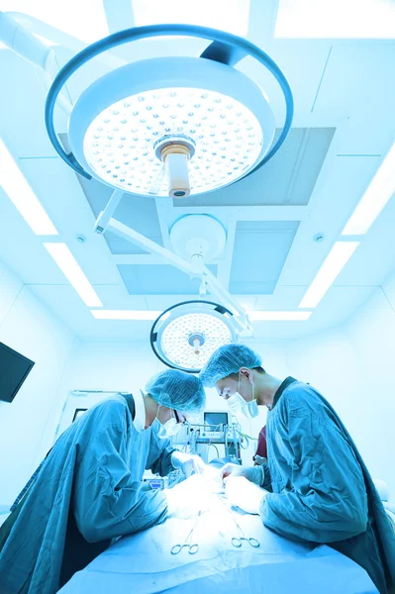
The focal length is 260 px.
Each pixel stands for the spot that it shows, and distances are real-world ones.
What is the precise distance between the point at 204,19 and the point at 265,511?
1.66m

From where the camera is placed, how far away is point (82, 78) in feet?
3.52

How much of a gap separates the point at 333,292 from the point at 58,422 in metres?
2.90

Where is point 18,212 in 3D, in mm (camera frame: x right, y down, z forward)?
(-1113, -526, 1646)

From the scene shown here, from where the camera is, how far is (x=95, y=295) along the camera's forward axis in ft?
7.78

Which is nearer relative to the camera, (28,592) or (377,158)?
(28,592)

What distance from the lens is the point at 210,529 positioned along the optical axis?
79 centimetres

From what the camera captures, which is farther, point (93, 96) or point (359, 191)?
point (359, 191)

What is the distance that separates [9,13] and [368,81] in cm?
127

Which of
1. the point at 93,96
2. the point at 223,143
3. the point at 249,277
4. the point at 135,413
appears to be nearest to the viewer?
the point at 93,96

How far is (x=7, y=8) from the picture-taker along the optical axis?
901 mm

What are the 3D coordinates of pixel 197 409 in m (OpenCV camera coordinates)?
(0.00, 0.64, 1.50)

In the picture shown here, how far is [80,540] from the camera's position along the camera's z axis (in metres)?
0.92

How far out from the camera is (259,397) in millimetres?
1289

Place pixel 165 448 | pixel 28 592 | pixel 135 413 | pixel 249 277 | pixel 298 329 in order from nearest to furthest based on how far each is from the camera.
1. pixel 28 592
2. pixel 135 413
3. pixel 165 448
4. pixel 249 277
5. pixel 298 329

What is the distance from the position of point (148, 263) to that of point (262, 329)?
148 centimetres

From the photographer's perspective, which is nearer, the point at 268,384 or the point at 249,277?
the point at 268,384

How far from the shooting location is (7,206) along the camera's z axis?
5.29 ft

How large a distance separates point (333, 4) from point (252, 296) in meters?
1.69

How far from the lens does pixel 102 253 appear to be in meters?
1.88

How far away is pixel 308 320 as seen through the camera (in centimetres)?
264

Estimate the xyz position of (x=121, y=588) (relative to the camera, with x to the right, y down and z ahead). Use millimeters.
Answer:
(-160, 612, 556)

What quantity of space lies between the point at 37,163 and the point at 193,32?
51.6 inches
